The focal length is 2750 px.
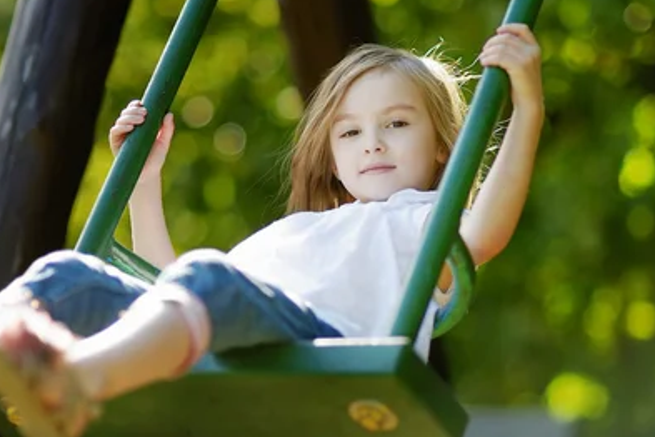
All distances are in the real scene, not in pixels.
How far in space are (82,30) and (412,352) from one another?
286 cm

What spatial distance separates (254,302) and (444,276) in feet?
4.50

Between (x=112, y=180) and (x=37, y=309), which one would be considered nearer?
(x=37, y=309)

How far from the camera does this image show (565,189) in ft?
41.4

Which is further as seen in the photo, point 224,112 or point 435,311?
point 224,112

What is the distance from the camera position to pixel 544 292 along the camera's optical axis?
14134 millimetres

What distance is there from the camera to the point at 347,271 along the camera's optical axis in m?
5.48

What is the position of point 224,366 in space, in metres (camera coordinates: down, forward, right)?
(0.23, 4.35, -0.16)

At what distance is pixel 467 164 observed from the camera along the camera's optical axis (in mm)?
4721

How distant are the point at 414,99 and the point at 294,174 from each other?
630 millimetres

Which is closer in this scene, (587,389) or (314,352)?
(314,352)

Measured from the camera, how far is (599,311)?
14.1 m

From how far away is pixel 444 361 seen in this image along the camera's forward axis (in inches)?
344

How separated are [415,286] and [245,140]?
31.5 feet

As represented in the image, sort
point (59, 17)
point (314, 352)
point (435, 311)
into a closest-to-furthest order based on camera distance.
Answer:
1. point (314, 352)
2. point (435, 311)
3. point (59, 17)

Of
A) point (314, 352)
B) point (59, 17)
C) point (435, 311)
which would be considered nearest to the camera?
point (314, 352)

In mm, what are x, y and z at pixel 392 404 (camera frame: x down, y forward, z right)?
(290, 4293, 102)

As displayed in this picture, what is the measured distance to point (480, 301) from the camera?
1419 cm

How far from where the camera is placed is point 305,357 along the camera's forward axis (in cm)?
431

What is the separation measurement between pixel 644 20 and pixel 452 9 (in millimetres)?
1096

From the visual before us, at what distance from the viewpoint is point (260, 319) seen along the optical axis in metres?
4.45

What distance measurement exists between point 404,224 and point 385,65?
0.62 metres

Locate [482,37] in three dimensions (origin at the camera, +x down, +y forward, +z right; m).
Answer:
(-0.84, 12.81, 0.72)
